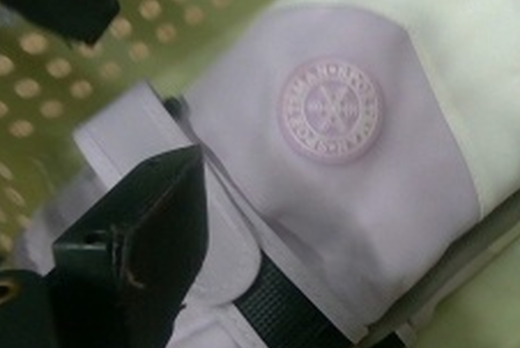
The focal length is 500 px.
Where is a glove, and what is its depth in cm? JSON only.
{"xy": [422, 72], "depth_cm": 14.8}
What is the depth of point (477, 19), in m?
0.149
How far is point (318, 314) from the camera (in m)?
0.127
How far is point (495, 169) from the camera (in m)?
0.136
